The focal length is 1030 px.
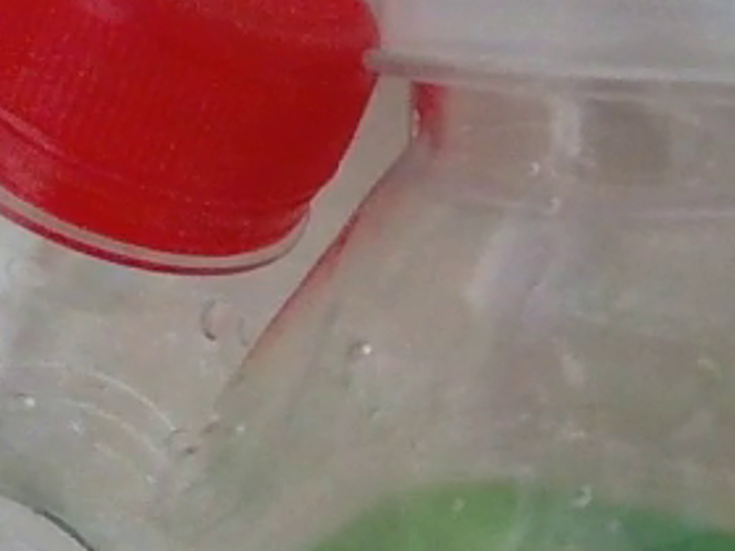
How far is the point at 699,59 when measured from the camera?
0.237ft

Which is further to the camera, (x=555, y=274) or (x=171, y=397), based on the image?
(x=171, y=397)

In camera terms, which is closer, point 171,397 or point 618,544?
point 618,544

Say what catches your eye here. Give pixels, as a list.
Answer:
- clear green-label bottle (602,523)
- red-capped bottle (129,51)

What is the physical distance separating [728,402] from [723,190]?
1.7 cm

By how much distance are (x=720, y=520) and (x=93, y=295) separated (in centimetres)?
9.9

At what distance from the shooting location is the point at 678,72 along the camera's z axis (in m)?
0.07

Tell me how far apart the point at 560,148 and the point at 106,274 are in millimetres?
80

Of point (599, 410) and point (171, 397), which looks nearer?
point (599, 410)

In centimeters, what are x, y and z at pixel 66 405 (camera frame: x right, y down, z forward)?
(-4.1, 1.8, 15.1)

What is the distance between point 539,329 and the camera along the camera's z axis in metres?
0.07

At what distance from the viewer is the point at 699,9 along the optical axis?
0.233 ft

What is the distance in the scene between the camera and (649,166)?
2.97 inches

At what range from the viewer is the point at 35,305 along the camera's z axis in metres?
0.15

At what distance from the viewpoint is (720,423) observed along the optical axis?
68 millimetres

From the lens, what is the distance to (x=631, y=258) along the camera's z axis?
0.246ft

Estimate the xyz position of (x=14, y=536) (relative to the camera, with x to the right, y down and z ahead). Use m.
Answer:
(-0.052, 0.039, 0.164)
